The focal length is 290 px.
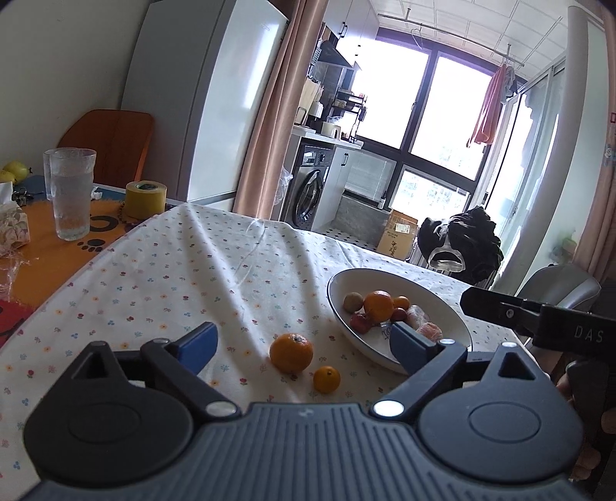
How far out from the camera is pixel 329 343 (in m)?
0.300

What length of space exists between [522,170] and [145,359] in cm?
214.3

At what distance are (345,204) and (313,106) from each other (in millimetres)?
1166

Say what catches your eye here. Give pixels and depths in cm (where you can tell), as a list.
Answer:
- white bowl (433, 307): 39.4 cm
- water glass (72, 195)
- yellow tape roll (145, 199): 43.5 cm
- small tangerine (326, 379): 23.8 cm

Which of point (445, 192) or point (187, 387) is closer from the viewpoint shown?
point (187, 387)

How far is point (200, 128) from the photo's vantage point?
2.831 feet

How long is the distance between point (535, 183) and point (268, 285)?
5.215 ft

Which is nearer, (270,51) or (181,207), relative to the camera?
(181,207)

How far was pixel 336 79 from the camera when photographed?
254.2 centimetres

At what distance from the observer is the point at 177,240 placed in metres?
0.405

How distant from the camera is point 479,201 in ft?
7.650

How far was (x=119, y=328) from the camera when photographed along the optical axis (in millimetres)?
226

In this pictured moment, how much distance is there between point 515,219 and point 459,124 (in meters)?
1.463

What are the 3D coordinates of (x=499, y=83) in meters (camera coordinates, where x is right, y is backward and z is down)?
(1.524, -1.537, -1.354)

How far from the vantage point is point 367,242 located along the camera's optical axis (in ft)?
9.432

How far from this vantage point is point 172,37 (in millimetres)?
770

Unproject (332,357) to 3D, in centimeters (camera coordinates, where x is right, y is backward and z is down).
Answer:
(2.9, -28.3, 10.4)

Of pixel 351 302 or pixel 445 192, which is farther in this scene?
pixel 445 192
